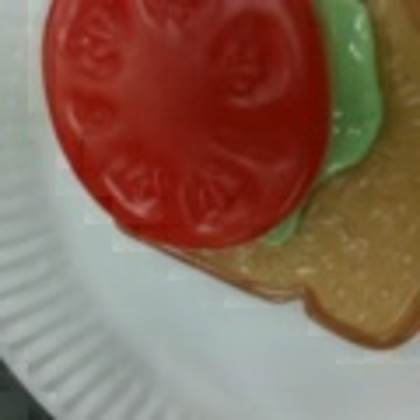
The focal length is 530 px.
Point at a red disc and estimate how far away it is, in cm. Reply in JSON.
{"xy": [194, 124], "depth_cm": 10.8}
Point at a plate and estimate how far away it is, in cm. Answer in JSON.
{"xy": [96, 323], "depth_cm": 17.8}
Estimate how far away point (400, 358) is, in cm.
14.5
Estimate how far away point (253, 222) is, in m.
0.113
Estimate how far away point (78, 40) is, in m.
0.110
